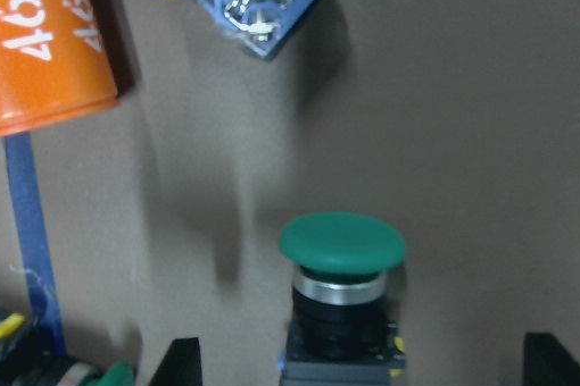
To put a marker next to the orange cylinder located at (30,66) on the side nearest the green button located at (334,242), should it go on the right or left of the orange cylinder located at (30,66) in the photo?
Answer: right
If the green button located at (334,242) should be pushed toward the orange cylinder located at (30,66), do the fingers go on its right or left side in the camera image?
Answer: right
